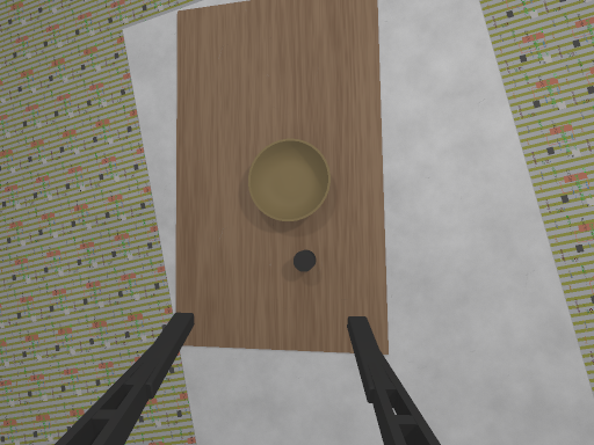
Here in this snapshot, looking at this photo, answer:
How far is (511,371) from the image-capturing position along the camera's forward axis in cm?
36.7

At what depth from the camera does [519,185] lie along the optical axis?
0.375 metres

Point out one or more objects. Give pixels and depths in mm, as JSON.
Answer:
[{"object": "cap", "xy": [304, 261], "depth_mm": 385}, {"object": "bowl", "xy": [289, 180], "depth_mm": 416}]

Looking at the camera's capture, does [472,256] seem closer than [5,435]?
Yes

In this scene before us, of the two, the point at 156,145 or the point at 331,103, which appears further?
the point at 156,145

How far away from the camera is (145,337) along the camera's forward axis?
55.97 inches

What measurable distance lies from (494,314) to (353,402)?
0.216m

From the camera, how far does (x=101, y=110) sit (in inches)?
59.93

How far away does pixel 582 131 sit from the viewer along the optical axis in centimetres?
117.1

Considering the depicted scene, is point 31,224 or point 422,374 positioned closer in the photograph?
point 422,374

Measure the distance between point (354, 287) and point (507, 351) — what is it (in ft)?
0.663

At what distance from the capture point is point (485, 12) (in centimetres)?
125.1

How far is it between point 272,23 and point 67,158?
1.605m

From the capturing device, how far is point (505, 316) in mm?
371

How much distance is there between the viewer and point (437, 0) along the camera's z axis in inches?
15.84

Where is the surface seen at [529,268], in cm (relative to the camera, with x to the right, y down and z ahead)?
(29.2, 5.8, 36.9)

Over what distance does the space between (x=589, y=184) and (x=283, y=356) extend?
4.694 feet

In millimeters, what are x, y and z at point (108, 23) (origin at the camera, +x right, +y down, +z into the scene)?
(-989, -1043, 1541)
